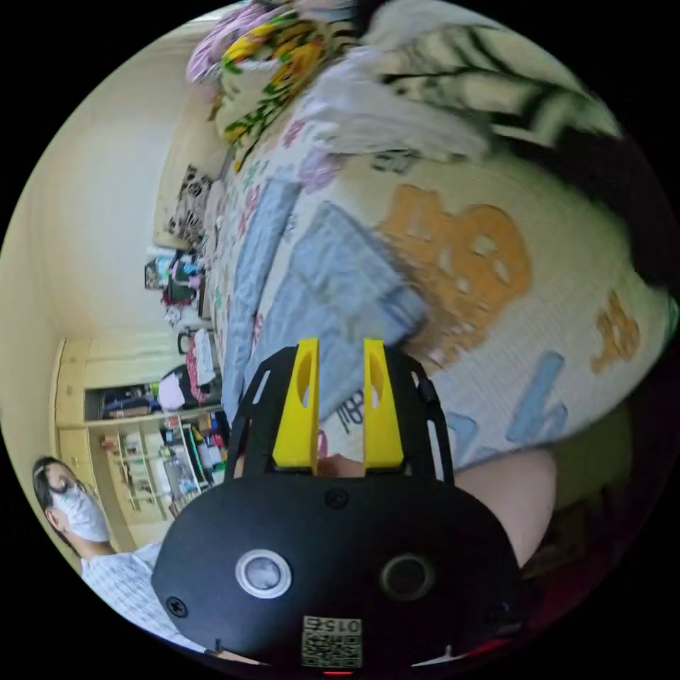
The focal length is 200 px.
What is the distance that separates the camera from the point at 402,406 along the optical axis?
7.6cm

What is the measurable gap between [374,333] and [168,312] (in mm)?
2627

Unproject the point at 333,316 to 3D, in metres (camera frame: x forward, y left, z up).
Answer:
(0.269, 0.005, 0.040)

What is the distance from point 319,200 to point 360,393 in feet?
1.027

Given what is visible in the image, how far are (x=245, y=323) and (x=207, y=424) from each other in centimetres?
235.6

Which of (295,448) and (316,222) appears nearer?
(295,448)

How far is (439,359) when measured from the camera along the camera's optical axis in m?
0.174

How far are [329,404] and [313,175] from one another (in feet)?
1.334

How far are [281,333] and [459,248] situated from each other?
0.332 meters

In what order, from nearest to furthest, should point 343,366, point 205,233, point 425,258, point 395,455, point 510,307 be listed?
point 395,455
point 510,307
point 425,258
point 343,366
point 205,233

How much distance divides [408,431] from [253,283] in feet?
1.703

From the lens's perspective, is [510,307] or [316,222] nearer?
[510,307]

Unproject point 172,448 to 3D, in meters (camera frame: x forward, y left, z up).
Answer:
(1.844, 2.144, -1.343)

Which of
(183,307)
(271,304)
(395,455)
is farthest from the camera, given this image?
(183,307)

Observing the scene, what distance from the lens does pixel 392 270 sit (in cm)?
19.4

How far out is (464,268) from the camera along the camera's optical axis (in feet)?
0.487

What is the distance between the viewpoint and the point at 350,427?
27.7 centimetres

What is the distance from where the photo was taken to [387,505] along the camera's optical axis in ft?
0.138

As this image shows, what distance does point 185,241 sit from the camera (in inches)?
60.32

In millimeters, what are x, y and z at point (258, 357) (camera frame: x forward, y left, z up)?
(498, 207, -31)

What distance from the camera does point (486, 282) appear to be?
0.136 meters

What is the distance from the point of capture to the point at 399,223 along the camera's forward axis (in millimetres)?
189
